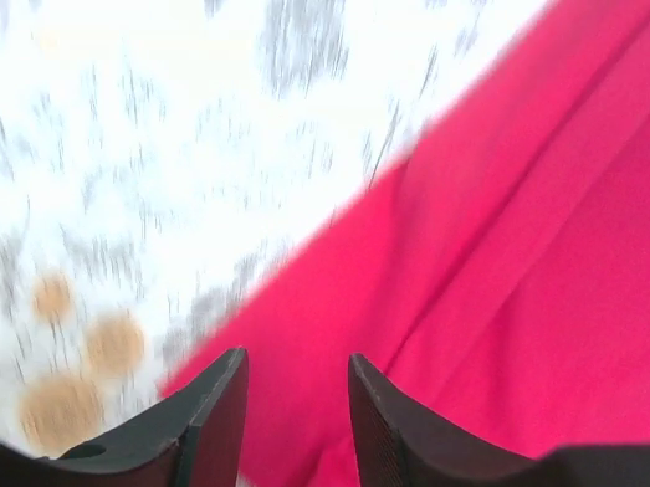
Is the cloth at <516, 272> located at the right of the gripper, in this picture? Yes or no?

Yes.

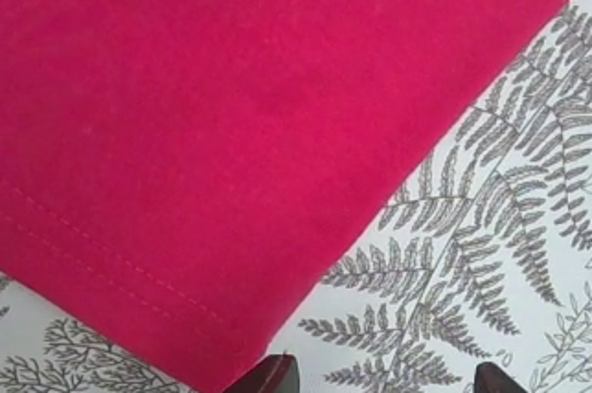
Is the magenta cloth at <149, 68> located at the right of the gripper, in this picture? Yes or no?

No.

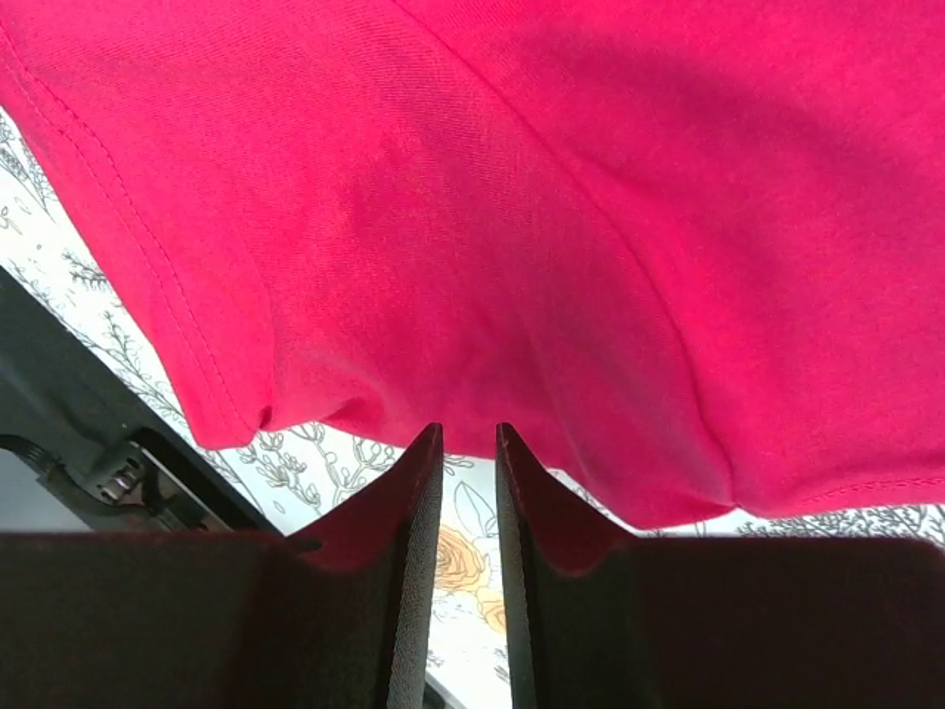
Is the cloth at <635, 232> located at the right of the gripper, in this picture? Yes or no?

Yes.

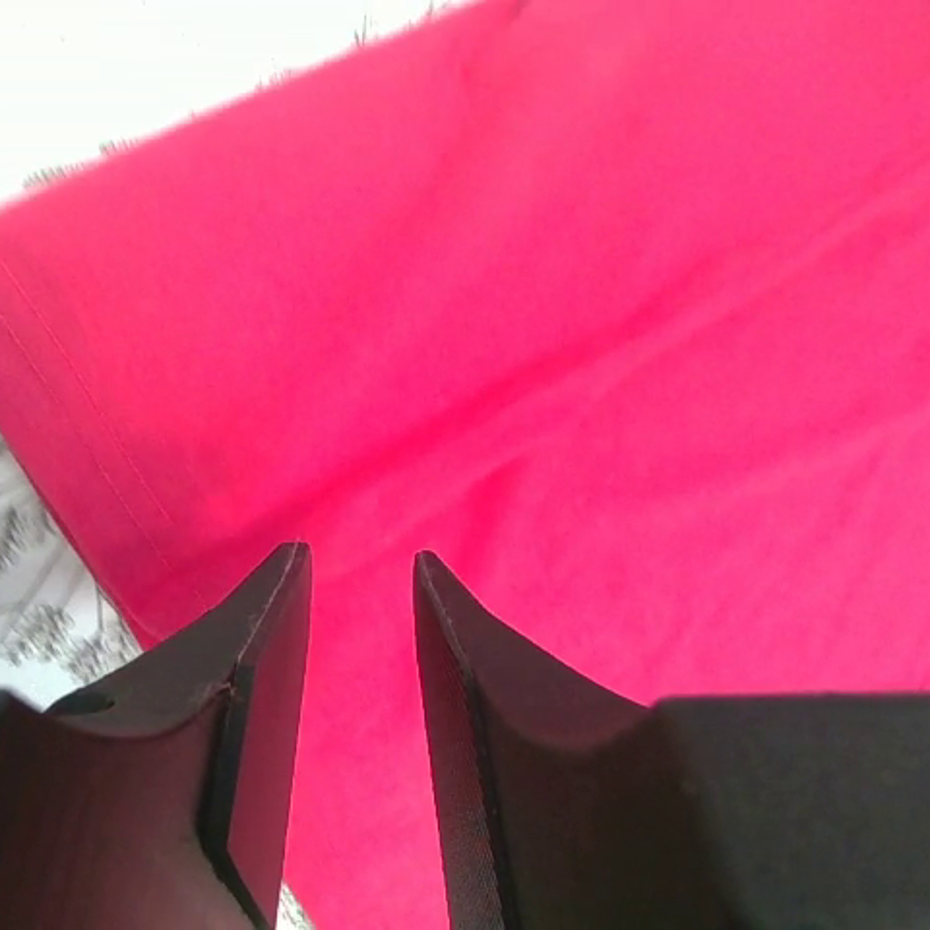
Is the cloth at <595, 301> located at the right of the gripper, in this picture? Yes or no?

Yes.

